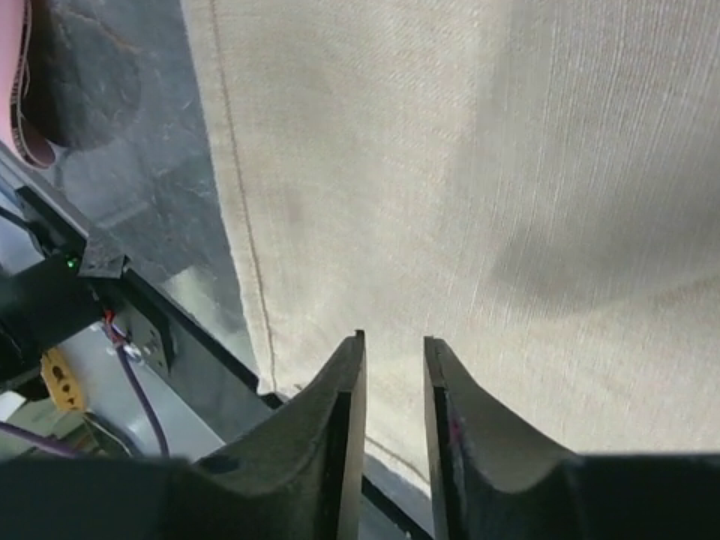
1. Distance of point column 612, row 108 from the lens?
0.13 m
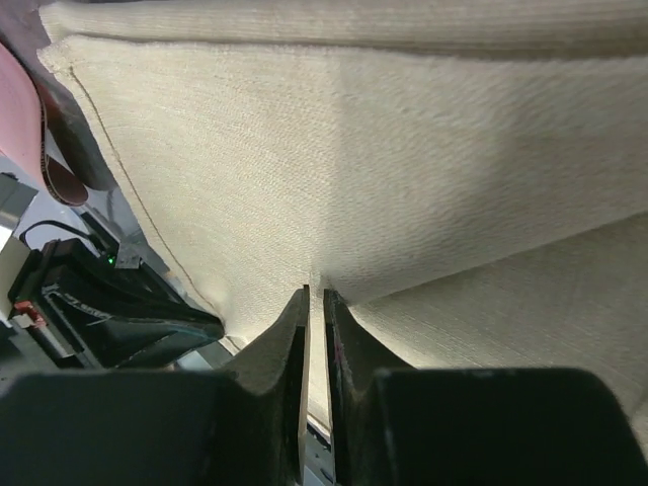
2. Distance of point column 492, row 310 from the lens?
0.11 m
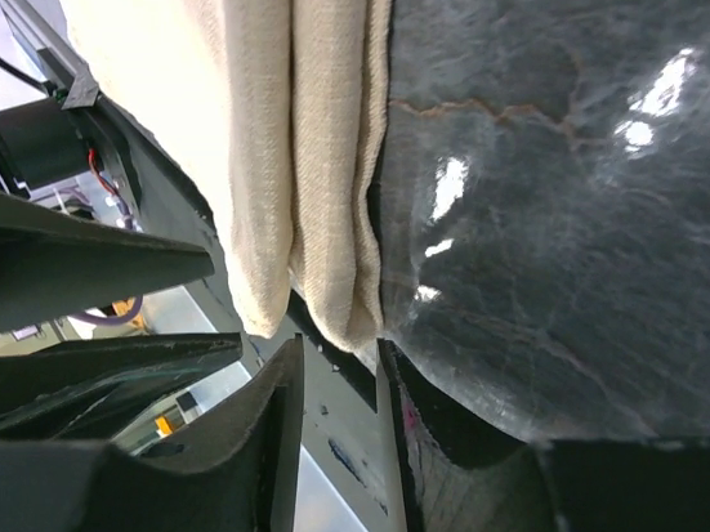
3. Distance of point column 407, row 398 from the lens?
0.10 m
